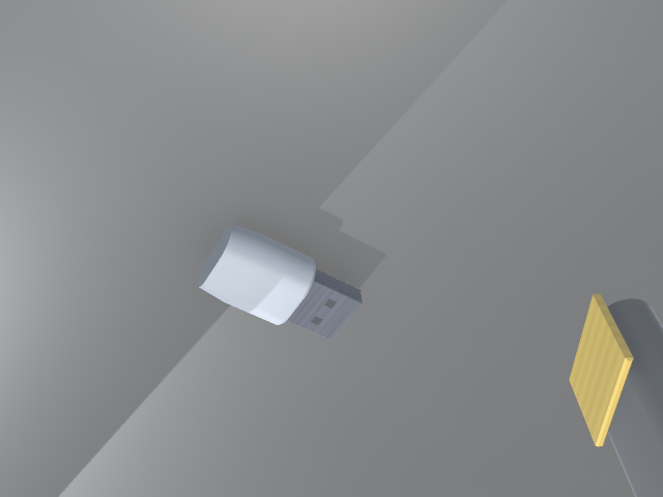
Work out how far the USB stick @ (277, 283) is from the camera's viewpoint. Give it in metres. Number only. 0.13
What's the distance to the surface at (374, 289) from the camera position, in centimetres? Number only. 14
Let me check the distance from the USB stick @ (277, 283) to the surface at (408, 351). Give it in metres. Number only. 0.04
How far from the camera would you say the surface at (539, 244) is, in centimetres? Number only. 14
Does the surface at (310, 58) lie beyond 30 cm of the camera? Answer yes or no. No.
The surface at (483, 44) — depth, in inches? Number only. 5
